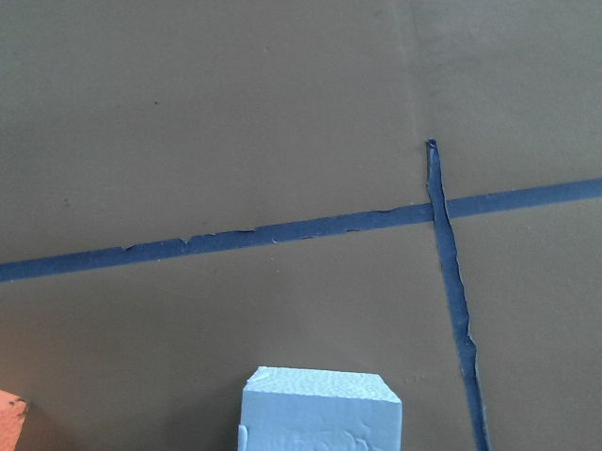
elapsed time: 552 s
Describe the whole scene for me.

A plain grey-brown surface is marked with two strips of dark blue tape that cross toward the right. A light blue block with a sloped edge sits at the bottom of the view. Part of an orange-red object shows in the lower left corner.

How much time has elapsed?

The elapsed time is 552 seconds.

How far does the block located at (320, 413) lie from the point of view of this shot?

That's 0.158 m.

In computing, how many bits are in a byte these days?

Eight bits

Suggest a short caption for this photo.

Blue block near crossed tape lines

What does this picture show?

It shows a grey-brown surface with crossing strips of blue tape, a light blue block at the bottom and a bit of an orange-red object in the corner.

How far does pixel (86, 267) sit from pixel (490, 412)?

Looks like 0.218 m.

